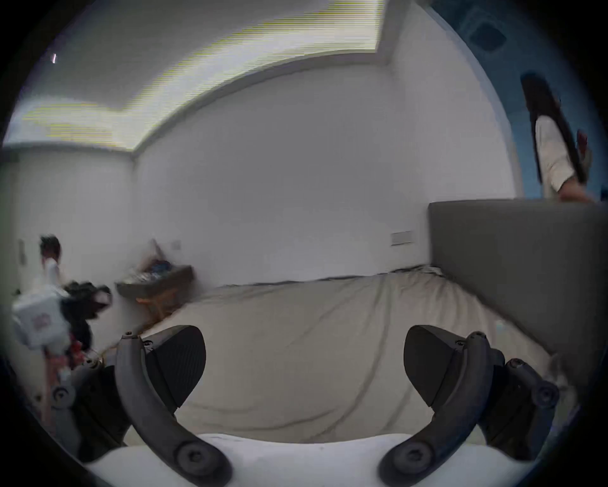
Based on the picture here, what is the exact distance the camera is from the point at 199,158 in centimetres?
144.7

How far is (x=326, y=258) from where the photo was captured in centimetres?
141.2

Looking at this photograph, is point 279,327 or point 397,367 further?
point 279,327

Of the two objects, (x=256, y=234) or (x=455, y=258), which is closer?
(x=455, y=258)

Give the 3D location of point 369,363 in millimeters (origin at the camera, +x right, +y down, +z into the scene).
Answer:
(227, 413, 511)

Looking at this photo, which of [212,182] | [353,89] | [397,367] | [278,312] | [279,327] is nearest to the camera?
[397,367]

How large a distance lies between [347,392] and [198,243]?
1751 millimetres

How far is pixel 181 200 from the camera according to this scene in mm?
1566

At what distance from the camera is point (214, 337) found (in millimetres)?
794

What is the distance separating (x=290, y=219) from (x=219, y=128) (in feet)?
3.727

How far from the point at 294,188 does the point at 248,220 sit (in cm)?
47.2

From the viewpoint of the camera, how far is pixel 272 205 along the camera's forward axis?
1.408 m

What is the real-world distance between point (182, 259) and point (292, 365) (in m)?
1.733

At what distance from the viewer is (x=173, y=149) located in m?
1.482

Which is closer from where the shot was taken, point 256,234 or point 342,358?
point 342,358

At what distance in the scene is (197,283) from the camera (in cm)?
171.5

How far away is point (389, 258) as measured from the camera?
1.315m

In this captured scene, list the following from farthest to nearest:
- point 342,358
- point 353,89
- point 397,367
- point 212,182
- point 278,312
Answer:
point 212,182, point 353,89, point 278,312, point 342,358, point 397,367

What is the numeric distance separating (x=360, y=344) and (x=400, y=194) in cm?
109.6

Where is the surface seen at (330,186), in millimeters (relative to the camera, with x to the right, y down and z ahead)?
(201, -428, 1302)

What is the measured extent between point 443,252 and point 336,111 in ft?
4.359

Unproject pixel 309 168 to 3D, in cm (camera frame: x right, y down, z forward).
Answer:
(4.5, -57.8, 130.2)

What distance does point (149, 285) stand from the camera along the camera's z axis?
1.141 meters
